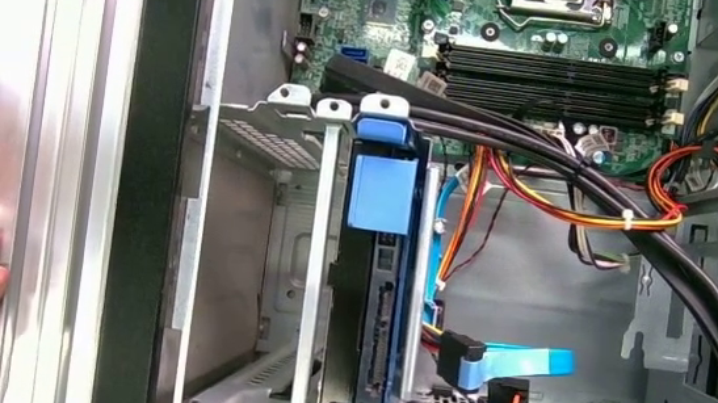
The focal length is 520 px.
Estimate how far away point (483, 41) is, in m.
0.326
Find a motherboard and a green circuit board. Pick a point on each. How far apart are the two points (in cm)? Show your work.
Motherboard: at (555, 33), depth ~ 32.5 cm
Green circuit board: at (357, 4), depth ~ 32.7 cm
Difference in the image plane ~ 12.6 cm
Depth difference = 32.7 - 32.5 = 0.2 cm
Total distance = sqrt(difference in the image plane**2 + depth difference**2) = sqrt(12.6**2 + 0.2**2) = 12.6 cm
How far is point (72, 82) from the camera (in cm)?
34.7
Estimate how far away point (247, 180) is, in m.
0.283
